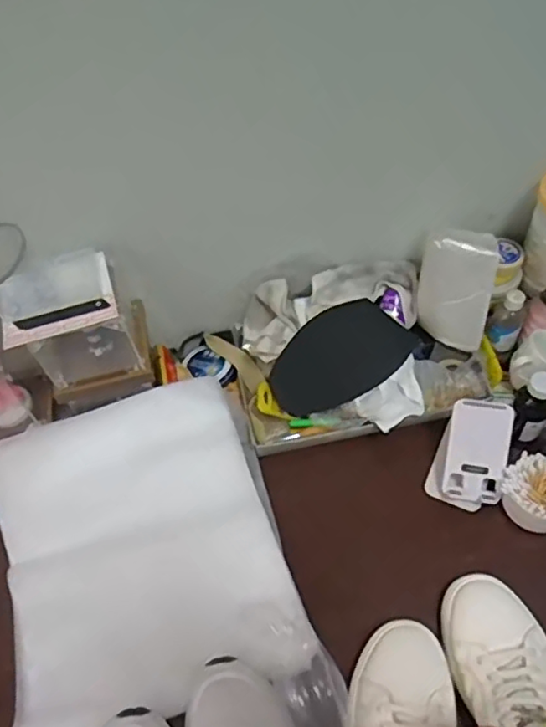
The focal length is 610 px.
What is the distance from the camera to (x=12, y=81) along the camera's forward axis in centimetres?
72.3

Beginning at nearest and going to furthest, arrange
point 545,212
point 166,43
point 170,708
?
point 170,708 < point 166,43 < point 545,212

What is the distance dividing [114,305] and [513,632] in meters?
0.539

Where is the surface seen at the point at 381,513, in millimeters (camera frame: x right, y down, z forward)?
(138, 190, 775)

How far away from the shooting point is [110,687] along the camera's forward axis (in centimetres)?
67.0

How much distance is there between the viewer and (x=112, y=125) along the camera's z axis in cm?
76.4

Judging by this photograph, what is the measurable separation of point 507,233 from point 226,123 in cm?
41.4

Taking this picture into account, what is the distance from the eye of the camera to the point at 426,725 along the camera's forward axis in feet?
1.853

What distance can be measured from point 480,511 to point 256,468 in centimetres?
28.3

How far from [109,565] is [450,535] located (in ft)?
1.371

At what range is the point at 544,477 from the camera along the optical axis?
730 mm

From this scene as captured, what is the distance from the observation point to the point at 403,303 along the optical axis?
0.839m

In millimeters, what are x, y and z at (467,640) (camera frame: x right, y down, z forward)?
(200, 285, 628)

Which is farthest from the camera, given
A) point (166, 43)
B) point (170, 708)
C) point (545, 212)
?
point (545, 212)

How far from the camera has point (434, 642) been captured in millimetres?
643

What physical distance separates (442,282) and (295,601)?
43.2cm

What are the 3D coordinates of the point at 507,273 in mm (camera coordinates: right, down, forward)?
(321, -123, 838)

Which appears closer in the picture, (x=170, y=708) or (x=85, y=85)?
(x=170, y=708)

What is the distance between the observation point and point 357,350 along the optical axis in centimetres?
85.8

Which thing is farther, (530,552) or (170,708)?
(530,552)

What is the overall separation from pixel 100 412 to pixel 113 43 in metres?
0.441

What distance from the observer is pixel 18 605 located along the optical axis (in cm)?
70.6
